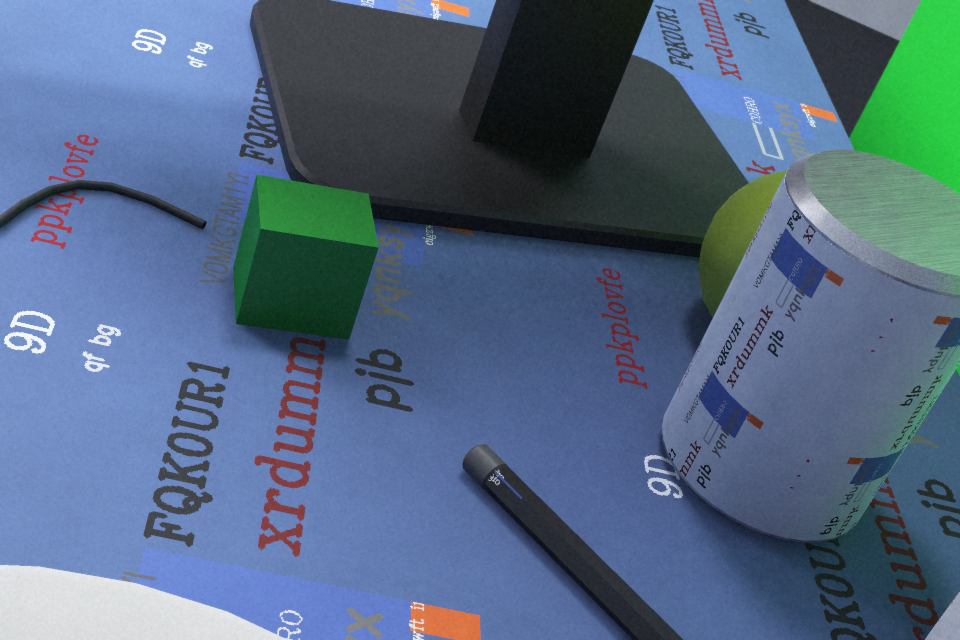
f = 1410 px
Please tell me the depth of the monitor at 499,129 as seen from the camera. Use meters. From the lens, the monitor at 499,129 is about 0.593 meters away.
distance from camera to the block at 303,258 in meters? The block at 303,258 is at a depth of 0.452 meters.
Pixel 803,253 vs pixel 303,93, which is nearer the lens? Of pixel 803,253 and pixel 303,93, the camera is closer to pixel 803,253.
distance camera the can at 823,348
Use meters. The can at 823,348 appears at a camera distance of 0.416 meters.
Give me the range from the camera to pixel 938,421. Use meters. Looking through the camera, pixel 938,421 is about 0.549 meters away.
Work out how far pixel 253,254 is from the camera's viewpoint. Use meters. Seen from the camera, pixel 253,254 lies at a depth of 0.449 meters.
